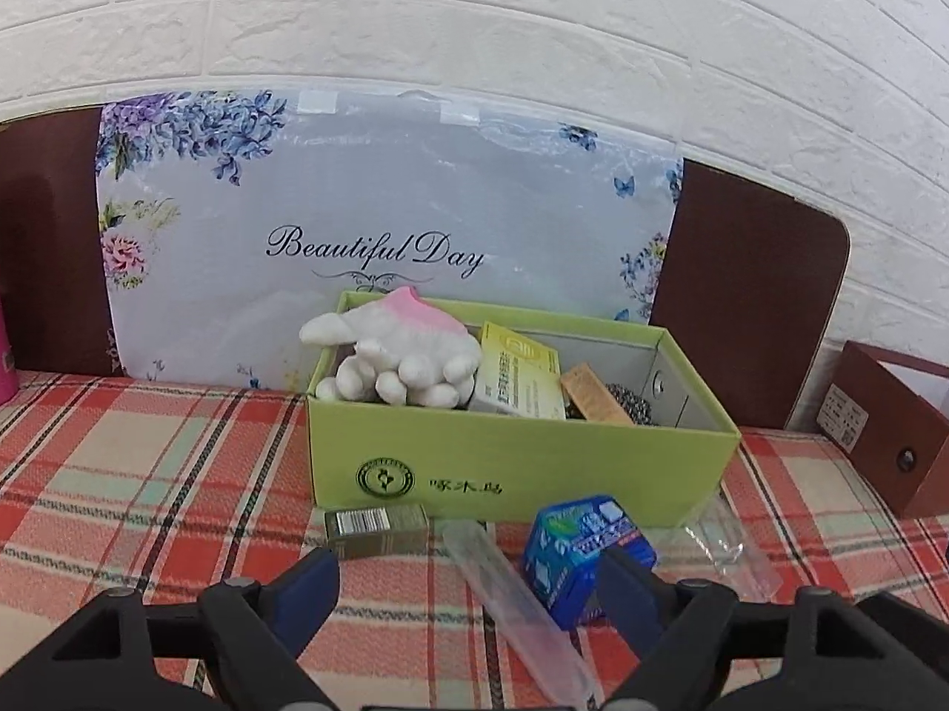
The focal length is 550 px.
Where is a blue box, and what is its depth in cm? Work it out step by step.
Position in the image: (571, 534)
Endpoints: (533, 591), (629, 519)
Size in pixels = √((629 - 533)² + (591 - 519)²) = 120 px
Actual size ≈ 7.0 cm
Distance = focal length · actual size / size in pixels = 550 · 7.0 / 120 = 32.1 cm
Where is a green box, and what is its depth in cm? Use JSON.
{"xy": [493, 467], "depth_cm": 33.6}
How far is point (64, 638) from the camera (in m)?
0.068
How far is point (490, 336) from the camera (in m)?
0.417
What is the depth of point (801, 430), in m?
0.566
